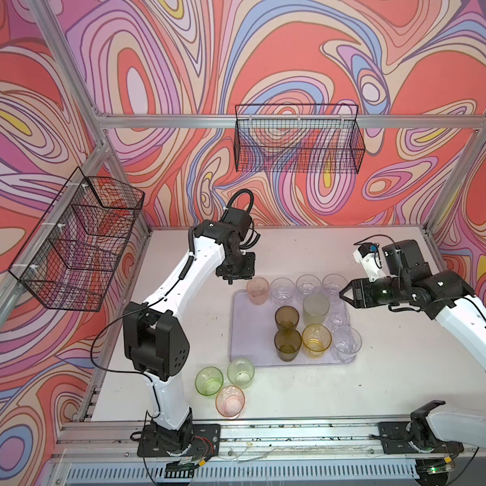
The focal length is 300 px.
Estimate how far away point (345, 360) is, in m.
0.875
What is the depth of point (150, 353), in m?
0.498
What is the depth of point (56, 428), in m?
0.755
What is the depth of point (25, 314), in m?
0.672
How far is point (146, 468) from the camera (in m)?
0.698
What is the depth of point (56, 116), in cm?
76.8
